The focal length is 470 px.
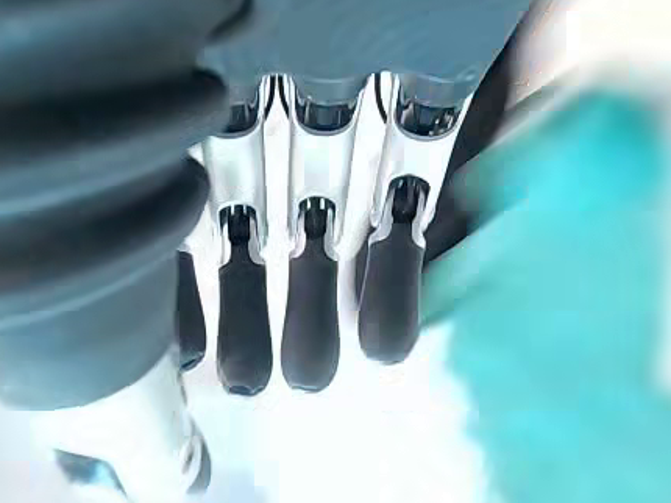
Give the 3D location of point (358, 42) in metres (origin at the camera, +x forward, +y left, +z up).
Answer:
(0.081, -0.003, 0.033)

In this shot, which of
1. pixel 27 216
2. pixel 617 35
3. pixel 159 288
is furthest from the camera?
pixel 617 35

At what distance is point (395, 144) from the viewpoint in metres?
0.129

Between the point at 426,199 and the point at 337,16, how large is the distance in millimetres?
73

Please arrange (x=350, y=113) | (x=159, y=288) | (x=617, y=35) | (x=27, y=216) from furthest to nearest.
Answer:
1. (x=617, y=35)
2. (x=350, y=113)
3. (x=159, y=288)
4. (x=27, y=216)

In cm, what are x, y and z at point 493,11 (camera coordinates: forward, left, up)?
(8.2, -2.4, 3.7)

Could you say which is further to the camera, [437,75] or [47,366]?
[437,75]

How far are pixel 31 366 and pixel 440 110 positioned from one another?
0.104m

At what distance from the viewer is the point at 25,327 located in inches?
2.57

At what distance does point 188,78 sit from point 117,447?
0.289 feet

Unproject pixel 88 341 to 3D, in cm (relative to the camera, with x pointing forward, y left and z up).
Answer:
(7.2, 4.1, -1.5)

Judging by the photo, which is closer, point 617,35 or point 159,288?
point 159,288

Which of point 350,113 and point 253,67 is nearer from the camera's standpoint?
point 253,67

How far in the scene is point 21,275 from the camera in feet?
0.191

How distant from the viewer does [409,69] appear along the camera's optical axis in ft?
0.301

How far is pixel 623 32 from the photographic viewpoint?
232 millimetres

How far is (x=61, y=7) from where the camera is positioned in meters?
0.046

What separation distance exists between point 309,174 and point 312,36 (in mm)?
59

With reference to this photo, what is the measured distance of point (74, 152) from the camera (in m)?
0.052

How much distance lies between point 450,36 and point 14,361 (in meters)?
0.088

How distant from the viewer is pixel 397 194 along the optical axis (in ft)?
0.457

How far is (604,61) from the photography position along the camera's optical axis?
235 mm
